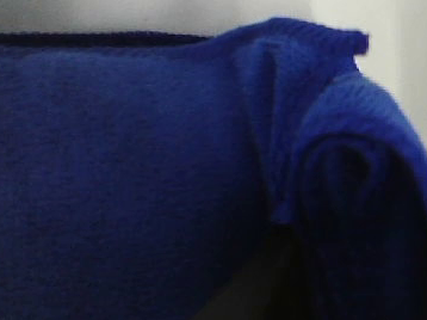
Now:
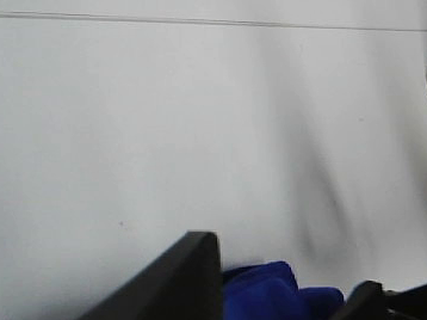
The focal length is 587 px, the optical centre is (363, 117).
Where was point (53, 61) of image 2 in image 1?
out of view
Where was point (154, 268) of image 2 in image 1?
on the gripper
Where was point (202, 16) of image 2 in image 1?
out of view
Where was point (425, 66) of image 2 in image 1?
out of view
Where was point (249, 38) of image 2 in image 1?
out of view
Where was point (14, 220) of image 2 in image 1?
out of view
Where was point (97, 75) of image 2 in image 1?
out of view
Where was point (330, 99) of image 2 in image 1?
out of view
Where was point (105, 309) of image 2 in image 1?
on the gripper
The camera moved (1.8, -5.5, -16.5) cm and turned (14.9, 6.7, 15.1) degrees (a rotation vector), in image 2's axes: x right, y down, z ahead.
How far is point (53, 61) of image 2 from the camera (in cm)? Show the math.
Same point in image 1: out of view, so can't triangulate
Estimated depth ≈ 33.4 cm
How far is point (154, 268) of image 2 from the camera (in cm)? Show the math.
Same point in image 1: it moves with the camera, so can't triangulate
Estimated depth ≈ 9.9 cm
